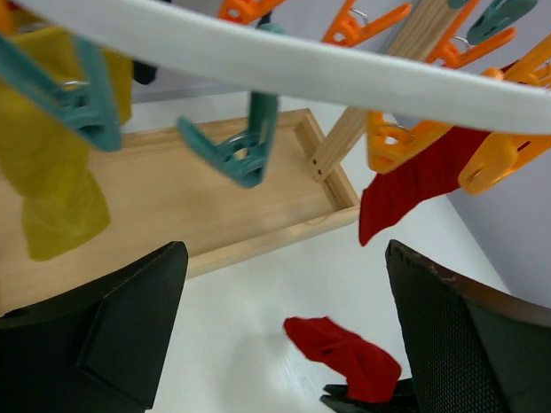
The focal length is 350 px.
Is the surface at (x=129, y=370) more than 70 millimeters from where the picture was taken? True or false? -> true
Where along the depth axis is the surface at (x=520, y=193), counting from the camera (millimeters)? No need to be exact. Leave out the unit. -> 674
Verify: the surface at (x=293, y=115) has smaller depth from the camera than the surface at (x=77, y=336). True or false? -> false
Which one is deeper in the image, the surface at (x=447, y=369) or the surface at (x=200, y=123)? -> surface at (x=200, y=123)
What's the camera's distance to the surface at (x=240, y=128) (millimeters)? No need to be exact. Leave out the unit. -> 629
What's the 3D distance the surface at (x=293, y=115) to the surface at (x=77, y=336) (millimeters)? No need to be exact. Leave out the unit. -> 635
